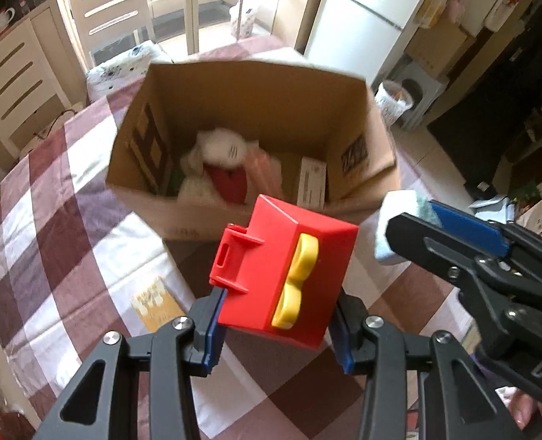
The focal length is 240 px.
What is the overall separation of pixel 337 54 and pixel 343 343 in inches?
66.24

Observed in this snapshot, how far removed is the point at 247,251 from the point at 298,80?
21.3cm

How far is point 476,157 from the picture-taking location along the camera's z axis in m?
1.562

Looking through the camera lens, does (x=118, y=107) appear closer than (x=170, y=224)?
No

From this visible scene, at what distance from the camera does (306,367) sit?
0.891ft

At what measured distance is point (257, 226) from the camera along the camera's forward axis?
0.286 feet

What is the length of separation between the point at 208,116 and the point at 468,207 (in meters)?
1.895

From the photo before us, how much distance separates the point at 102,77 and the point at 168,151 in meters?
0.941

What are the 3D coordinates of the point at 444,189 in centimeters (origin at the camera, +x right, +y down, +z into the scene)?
(120.3, -20.6, 136.2)

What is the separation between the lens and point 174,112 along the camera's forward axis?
250 mm

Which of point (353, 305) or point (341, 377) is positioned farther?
point (341, 377)

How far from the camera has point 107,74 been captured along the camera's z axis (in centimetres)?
74.4

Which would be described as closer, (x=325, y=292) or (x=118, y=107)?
(x=325, y=292)

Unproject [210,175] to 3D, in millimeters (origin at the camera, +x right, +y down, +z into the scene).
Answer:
(-64, -46, 246)

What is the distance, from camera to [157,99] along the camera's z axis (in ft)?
0.694

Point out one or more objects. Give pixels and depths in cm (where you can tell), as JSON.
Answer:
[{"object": "open cardboard box", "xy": [252, 80], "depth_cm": 22.2}, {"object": "small white carton", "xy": [312, 183], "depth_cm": 31.8}, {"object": "checked tablecloth", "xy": [48, 226]}, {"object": "yellow snack carton", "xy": [155, 301], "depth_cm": 23.1}, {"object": "white plush toy", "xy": [221, 144], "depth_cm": 24.0}]

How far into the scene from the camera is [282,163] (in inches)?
13.49

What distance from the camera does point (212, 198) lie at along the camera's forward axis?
246 millimetres
